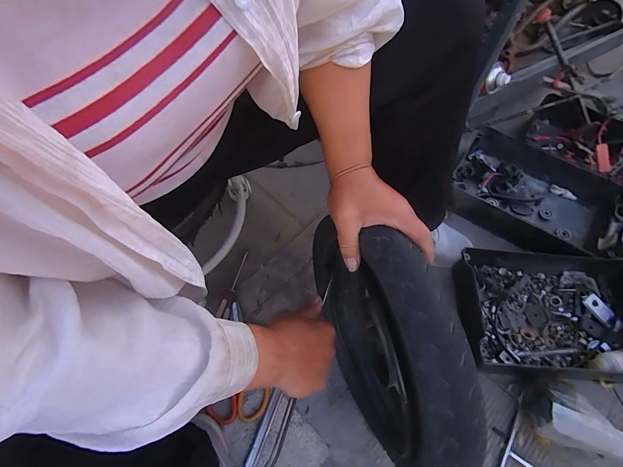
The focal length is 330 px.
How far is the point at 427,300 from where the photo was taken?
28.5 centimetres

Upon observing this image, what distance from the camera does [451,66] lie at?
379 millimetres

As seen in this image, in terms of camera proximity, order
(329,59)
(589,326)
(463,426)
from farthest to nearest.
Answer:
1. (589,326)
2. (329,59)
3. (463,426)

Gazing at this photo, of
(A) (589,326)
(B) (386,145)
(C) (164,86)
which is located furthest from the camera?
(A) (589,326)

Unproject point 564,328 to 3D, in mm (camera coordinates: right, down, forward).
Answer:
(485, 183, 630)

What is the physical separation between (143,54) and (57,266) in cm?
13.2

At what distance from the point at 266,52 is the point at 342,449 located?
0.566 m

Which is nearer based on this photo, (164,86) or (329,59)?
(164,86)

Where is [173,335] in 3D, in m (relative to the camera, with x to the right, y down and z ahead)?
(-0.104, 0.077, 0.250)

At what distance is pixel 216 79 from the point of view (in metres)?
0.204

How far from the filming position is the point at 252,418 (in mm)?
536

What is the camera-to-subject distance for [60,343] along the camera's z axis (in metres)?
0.192

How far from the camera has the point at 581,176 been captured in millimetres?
766

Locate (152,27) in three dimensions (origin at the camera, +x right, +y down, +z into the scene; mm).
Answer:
(-80, -104, 172)

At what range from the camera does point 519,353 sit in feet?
1.918

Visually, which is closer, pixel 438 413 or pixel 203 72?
pixel 203 72

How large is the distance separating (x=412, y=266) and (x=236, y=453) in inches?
17.04

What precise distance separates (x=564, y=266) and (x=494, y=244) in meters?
0.131

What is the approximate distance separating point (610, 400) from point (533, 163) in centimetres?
50.8

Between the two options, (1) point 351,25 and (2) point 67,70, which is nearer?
(2) point 67,70

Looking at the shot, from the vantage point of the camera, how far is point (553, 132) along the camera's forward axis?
2.906 ft

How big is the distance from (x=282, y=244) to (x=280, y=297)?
0.121 meters

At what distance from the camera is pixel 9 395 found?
172 millimetres
